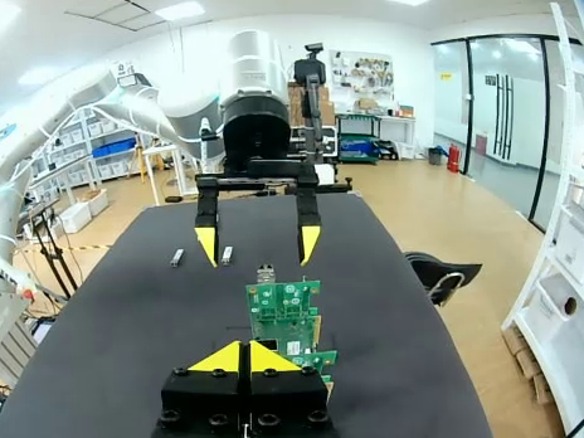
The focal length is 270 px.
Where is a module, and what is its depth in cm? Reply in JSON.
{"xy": [285, 320], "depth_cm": 24.9}
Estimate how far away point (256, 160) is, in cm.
28.0
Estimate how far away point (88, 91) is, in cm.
47.7
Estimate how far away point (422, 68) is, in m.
2.965
